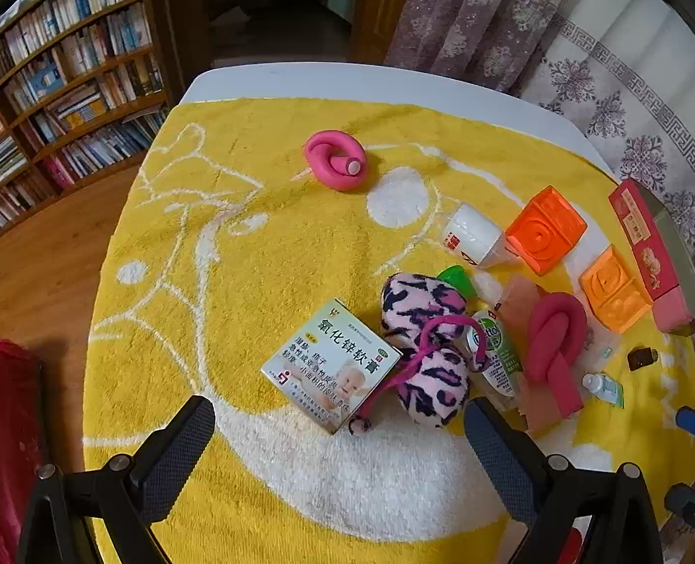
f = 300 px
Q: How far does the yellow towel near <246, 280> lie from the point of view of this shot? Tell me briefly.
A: Maybe 19.4 cm.
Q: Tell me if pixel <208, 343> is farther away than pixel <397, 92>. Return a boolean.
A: False
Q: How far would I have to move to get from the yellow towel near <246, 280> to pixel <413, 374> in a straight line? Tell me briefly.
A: That's roughly 12.4 cm.
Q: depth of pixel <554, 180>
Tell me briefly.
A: About 30.7 cm.
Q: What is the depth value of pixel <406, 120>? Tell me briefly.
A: Its depth is about 31.2 cm.
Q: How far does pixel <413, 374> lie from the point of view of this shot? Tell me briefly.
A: 15.0 cm, roughly.
